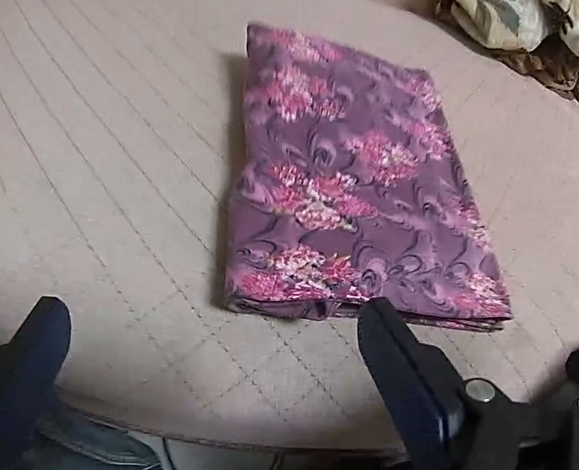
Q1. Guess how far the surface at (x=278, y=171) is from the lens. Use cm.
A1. 31.4 centimeters.

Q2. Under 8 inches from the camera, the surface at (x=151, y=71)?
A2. No.

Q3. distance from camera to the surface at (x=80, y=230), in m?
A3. 0.272 meters.

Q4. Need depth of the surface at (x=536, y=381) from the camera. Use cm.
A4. 32.5 centimeters.

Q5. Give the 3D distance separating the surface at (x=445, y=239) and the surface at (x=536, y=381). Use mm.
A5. 167 millimeters.

